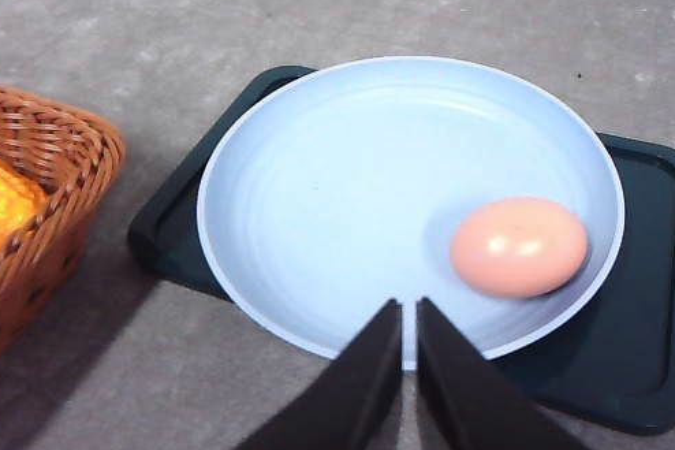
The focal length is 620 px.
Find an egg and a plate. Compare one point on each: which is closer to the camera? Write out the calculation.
Egg: at (521, 245), depth ~ 25.5 cm
Plate: at (335, 196), depth ~ 31.8 cm
Depths: 25.5 < 31.8
Answer: egg
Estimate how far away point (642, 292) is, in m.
0.282
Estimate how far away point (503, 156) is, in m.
0.334
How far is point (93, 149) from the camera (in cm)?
26.5
